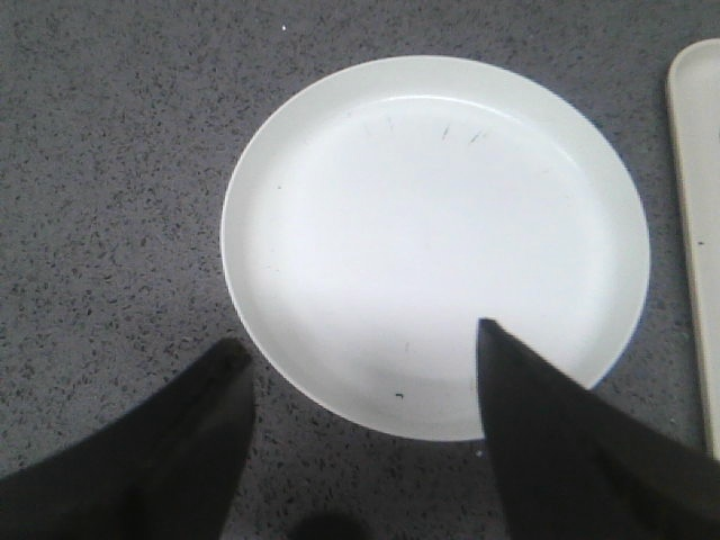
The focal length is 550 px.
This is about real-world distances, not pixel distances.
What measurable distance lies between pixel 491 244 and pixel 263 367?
118mm

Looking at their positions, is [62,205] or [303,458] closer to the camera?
[303,458]

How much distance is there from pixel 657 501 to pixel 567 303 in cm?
19.0

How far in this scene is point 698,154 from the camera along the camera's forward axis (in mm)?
280

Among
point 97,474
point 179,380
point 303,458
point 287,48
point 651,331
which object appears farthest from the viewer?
point 287,48

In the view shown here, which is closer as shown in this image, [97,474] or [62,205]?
[97,474]

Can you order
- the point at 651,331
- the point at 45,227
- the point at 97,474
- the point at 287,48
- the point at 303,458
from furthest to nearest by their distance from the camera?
the point at 287,48
the point at 45,227
the point at 651,331
the point at 303,458
the point at 97,474

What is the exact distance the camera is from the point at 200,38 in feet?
1.047

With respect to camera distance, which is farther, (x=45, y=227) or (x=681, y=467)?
(x=45, y=227)

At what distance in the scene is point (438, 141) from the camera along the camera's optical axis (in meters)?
0.285

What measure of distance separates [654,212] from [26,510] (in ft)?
0.910

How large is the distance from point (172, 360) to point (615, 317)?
0.187 m

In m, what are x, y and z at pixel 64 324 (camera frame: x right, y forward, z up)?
(-0.130, 0.244, -0.035)

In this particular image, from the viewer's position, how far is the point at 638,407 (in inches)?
8.93

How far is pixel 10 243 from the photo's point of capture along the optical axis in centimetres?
26.2

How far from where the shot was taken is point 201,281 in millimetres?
253

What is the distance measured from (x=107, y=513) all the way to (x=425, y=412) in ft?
0.578

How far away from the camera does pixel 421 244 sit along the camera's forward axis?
0.259m

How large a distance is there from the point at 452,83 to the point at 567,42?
0.268ft

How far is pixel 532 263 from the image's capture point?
0.255 meters

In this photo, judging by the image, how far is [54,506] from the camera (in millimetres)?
62

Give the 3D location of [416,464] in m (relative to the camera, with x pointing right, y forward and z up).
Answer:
(0.022, 0.218, -0.086)

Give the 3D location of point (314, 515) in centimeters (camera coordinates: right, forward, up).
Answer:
(-1.8, 21.0, -10.2)
